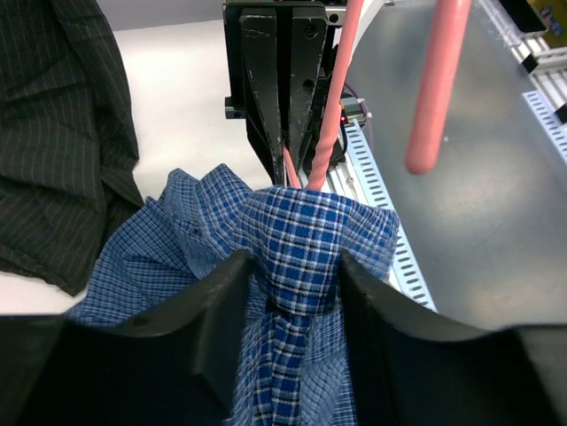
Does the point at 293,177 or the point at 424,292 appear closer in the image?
the point at 293,177

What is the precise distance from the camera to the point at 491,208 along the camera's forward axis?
0.548 metres

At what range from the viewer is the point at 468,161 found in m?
0.578

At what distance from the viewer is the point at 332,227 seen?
0.432ft

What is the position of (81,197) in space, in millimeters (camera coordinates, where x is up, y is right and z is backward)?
(21, -271, -451)

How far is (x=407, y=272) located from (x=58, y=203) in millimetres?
491

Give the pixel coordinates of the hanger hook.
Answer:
(434,89)

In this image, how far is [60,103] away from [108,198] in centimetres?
15.7

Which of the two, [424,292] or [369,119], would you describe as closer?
[424,292]

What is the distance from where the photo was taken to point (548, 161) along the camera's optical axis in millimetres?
595

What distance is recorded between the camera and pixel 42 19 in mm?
416

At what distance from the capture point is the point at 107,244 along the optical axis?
1.422ft

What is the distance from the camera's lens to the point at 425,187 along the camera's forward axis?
55.1cm

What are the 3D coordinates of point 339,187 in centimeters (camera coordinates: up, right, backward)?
(4.0, 8.0, -53.8)

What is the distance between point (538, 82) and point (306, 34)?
0.671 metres

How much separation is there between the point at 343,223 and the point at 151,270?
0.327 metres

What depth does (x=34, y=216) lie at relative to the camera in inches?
18.33

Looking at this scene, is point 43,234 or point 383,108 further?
point 383,108
